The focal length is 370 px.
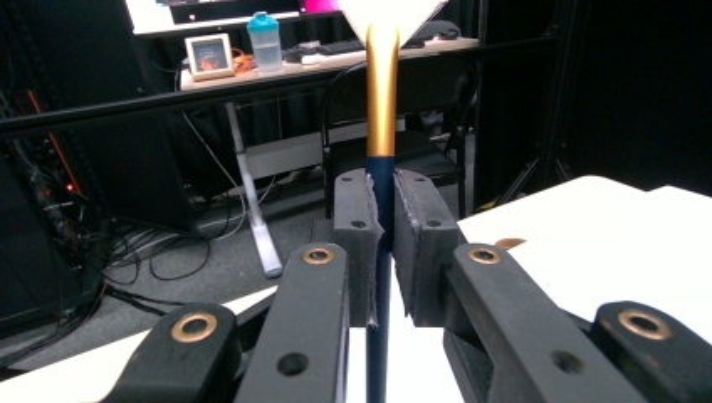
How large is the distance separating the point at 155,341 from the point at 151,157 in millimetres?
1580

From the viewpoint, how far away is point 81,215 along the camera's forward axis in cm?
143.9

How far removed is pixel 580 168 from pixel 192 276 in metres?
1.460

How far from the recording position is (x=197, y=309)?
63mm

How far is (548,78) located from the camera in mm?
1199

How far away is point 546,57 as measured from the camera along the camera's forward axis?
3.887 ft

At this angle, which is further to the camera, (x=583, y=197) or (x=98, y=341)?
(x=98, y=341)

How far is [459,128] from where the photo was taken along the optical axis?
113.5 cm

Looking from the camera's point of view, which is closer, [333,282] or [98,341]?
[333,282]

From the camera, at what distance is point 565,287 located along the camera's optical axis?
0.331 metres

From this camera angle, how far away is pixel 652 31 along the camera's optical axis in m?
0.955

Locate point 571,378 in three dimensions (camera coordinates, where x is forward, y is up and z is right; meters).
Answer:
(0.047, -0.023, 0.028)

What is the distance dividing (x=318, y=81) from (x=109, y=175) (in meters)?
1.133

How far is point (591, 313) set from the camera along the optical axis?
0.996 feet

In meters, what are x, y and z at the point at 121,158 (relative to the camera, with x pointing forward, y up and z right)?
(1.465, 0.174, -0.949)

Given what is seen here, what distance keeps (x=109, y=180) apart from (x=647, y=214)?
1.781m

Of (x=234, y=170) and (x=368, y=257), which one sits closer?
(x=368, y=257)
